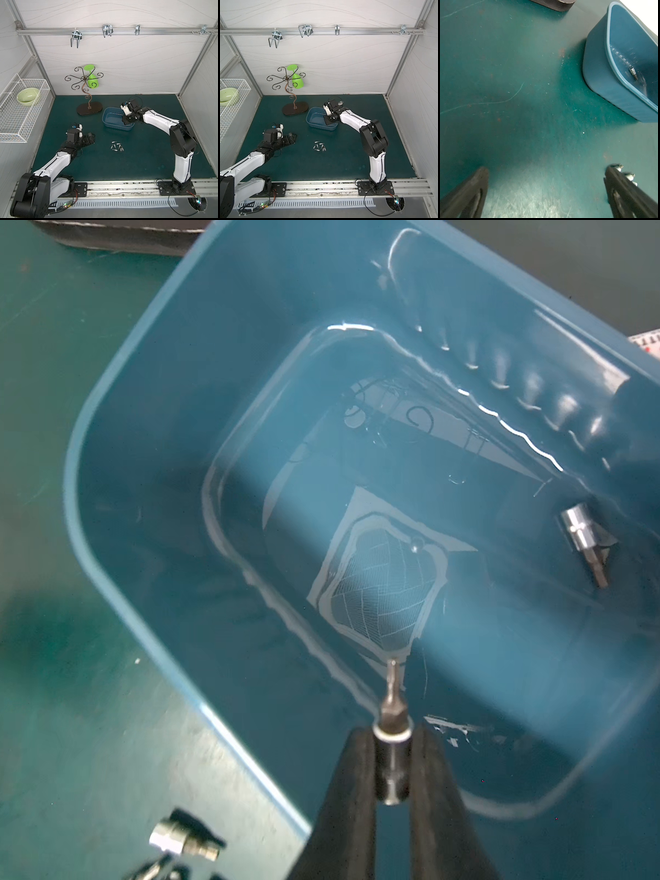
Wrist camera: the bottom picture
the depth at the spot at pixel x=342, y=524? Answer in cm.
18.6 cm
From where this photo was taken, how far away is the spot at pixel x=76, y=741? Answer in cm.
23.3 cm
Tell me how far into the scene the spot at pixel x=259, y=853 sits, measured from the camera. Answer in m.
0.193 m
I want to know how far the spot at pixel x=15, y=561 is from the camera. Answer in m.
0.259 m
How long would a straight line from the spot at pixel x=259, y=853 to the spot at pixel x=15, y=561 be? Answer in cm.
21.8 cm
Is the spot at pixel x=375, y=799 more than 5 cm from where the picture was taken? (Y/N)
Y
